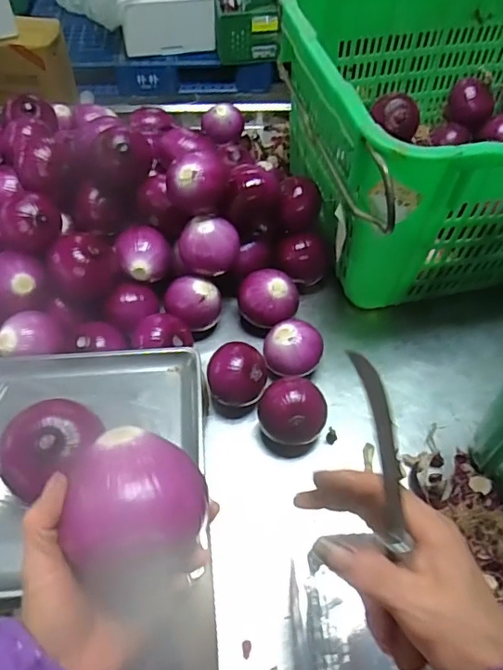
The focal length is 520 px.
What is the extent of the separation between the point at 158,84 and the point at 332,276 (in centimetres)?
177.9

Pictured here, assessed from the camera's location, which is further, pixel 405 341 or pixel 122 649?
pixel 405 341

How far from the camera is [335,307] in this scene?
0.760 meters

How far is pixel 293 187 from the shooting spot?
719mm

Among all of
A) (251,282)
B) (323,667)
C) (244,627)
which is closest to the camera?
(323,667)

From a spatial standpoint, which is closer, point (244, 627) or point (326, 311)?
point (244, 627)

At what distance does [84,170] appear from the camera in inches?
26.56

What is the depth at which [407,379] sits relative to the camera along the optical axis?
68.6 cm

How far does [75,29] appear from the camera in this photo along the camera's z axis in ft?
7.287

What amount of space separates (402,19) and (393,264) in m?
0.405

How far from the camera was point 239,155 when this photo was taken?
76.0 centimetres

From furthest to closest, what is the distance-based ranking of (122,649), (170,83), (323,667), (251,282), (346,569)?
(170,83), (251,282), (323,667), (122,649), (346,569)

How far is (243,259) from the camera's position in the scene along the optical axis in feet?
2.392

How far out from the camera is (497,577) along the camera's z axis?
516mm

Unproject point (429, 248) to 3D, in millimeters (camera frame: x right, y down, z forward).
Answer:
(221, -108, 644)

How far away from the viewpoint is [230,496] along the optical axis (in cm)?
61.9

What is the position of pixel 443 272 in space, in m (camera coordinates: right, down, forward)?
(0.255, -0.083, 0.690)

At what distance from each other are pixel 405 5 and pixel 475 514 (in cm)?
70.8

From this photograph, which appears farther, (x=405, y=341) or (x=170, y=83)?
(x=170, y=83)

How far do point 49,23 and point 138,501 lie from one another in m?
2.081

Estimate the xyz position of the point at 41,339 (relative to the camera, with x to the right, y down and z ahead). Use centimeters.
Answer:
(-25.1, 0.5, 61.9)

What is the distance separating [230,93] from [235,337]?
1.826 m

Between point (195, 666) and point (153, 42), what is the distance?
219.5 centimetres
